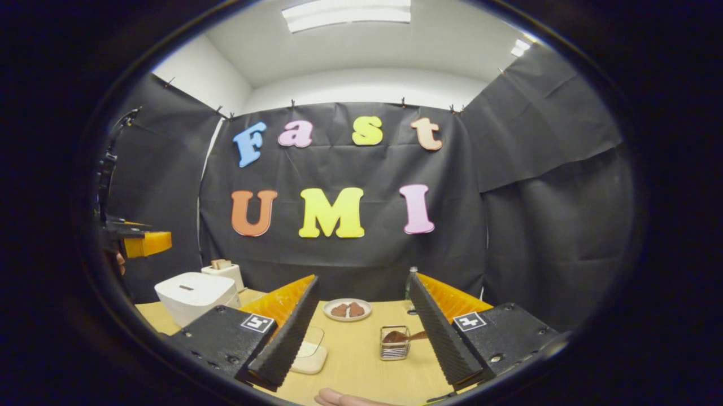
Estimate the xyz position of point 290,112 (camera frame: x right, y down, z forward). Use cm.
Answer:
(-52.6, -78.2, 109.0)

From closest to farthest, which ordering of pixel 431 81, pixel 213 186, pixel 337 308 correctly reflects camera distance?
pixel 337 308 < pixel 213 186 < pixel 431 81

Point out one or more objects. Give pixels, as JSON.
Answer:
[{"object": "chopstick holder", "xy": [394, 348]}]

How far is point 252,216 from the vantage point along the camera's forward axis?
89.6 cm

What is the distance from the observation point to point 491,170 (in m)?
0.861

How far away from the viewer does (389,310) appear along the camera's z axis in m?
0.664

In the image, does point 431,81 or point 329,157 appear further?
point 431,81

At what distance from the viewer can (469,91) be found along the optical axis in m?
1.295

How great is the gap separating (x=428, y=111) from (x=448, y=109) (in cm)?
24.4

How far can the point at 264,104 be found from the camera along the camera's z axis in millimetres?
1349

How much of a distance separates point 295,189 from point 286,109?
0.746 m

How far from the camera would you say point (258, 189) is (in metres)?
0.936

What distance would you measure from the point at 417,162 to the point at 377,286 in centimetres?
85.9

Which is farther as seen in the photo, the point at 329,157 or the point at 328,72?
the point at 328,72

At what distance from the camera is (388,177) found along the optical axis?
1.026 meters

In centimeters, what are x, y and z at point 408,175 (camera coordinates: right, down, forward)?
(27.1, -20.2, 103.0)

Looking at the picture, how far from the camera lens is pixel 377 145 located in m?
1.074

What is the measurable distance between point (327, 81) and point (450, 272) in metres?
2.105
